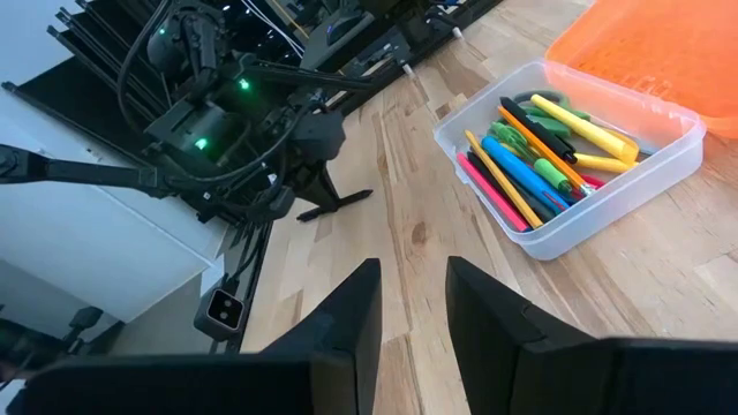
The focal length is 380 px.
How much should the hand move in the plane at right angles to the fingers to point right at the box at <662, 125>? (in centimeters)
Right by 18.0 cm and up by 2.1 cm
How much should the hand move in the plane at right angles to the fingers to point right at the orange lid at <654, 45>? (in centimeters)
Right by 23.3 cm and up by 7.5 cm
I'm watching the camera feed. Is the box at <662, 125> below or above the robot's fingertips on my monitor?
Above
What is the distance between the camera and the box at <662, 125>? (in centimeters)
24.8 cm
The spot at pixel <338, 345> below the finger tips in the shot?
Yes
